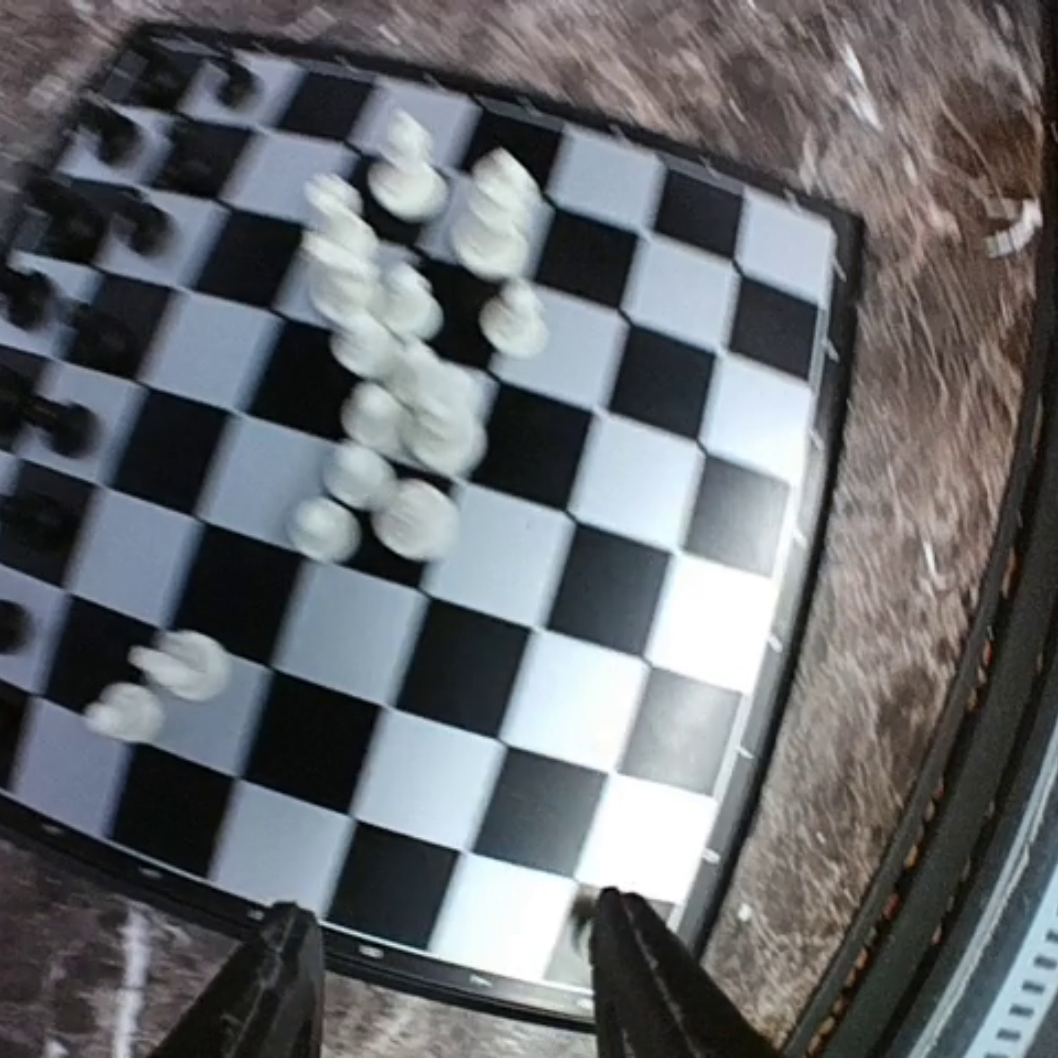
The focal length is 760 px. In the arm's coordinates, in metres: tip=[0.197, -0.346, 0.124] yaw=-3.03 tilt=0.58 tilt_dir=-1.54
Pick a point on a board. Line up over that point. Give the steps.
Board: at (514, 726)
Going straight down, the gripper lands at: (435, 796)
Error right in the image ≈ 0.021 m
Error up in the image ≈ 0.019 m
Image right, in the arm's axes = (cos(yaw), sin(yaw)) = (cos(-3.03), sin(-3.03)) = (-0.994, -0.111)
Image up, in the arm's axes = (-sin(yaw), cos(yaw)) = (0.111, -0.994)
Move = error right × image right + error up × image up = 0.021 × (-0.994, -0.111) + 0.019 × (0.111, -0.994) = (-0.019, -0.021) m
Goal = tip + move = (0.197, -0.346) + (-0.019, -0.021) = (0.178, -0.367) m
Length of the move = √((-0.019)² + (-0.021)²) = 0.028 m
Already lined up (within 0.02 m)? 0.028 ≥ 0.02, so no
